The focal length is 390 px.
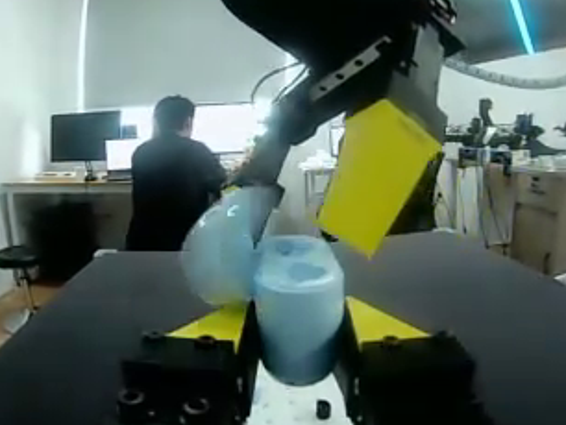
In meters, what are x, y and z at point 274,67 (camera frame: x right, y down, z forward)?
(-0.062, -0.998, 2.558)

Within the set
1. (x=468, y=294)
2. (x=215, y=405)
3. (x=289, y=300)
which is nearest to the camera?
(x=215, y=405)

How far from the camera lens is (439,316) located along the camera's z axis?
1.309ft

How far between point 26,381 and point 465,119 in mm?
3018

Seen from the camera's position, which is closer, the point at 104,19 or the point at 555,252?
the point at 555,252

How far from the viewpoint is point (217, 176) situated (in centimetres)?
174.2

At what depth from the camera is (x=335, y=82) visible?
185 mm

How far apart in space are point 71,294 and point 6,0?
7.812ft

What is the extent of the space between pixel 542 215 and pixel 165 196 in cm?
175.0

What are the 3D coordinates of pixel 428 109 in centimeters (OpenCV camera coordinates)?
(4.4, -3.0, 11.0)

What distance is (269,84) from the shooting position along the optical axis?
2.589 meters

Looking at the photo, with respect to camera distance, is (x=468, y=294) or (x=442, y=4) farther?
(x=468, y=294)

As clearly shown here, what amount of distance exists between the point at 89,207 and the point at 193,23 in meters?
1.509

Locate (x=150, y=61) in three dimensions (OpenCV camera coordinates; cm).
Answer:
(-94.4, -103.3, 248.1)

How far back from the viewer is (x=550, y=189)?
149.0 cm

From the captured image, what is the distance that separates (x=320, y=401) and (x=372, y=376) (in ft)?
0.680

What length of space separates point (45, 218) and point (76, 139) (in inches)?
24.06

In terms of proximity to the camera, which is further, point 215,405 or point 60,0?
point 60,0

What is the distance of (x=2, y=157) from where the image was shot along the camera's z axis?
6.463ft

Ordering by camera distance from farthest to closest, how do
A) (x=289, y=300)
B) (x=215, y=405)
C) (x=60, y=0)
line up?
(x=60, y=0) > (x=289, y=300) > (x=215, y=405)

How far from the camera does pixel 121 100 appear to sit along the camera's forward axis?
2.524 metres

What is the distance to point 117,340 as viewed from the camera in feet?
1.226

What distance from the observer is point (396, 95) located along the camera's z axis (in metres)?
0.104
